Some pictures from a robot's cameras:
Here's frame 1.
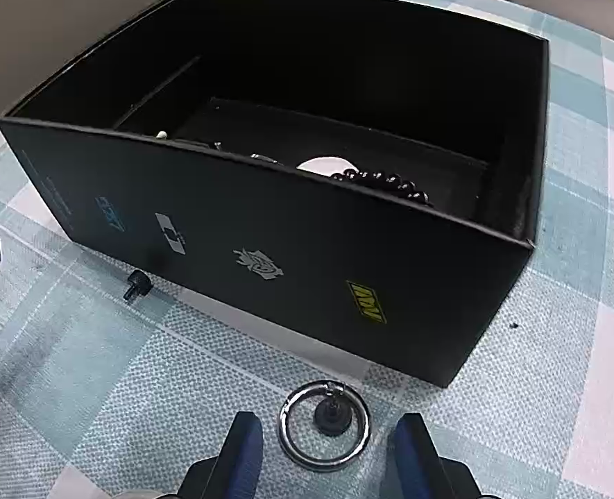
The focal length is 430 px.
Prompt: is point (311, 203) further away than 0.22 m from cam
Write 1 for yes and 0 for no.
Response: 0

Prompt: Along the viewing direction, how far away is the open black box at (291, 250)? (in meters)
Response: 0.106 m

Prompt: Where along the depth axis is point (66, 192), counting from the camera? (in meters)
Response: 0.139 m

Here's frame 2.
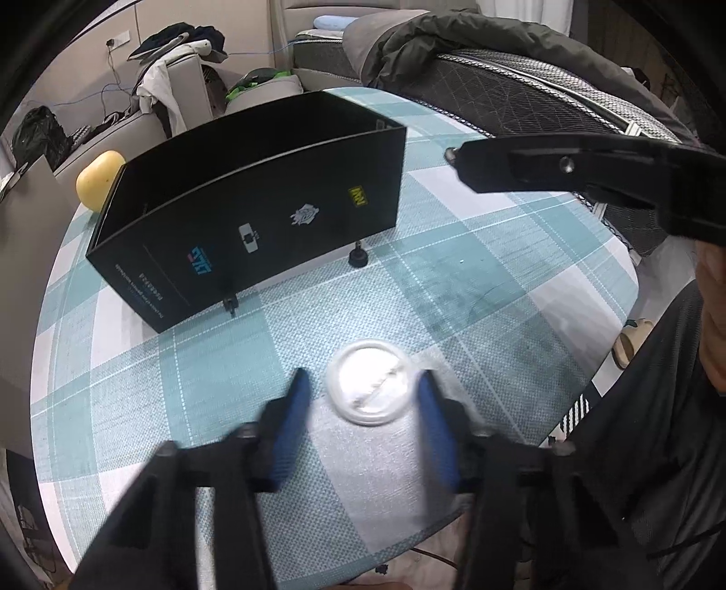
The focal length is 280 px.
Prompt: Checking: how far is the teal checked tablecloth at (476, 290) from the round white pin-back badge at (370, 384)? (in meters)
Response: 0.085 m

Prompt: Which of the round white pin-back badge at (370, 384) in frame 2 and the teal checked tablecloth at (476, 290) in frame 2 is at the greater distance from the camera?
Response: The teal checked tablecloth

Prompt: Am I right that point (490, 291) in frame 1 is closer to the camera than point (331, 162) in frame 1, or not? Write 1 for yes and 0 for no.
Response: 1

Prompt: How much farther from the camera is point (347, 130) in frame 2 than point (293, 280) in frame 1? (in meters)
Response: 0.054 m

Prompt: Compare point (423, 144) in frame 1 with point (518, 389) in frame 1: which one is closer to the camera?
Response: Point (518, 389) in frame 1

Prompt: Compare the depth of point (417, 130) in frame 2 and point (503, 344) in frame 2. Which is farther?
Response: Point (417, 130) in frame 2

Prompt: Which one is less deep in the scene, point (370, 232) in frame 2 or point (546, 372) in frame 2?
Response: Point (546, 372) in frame 2

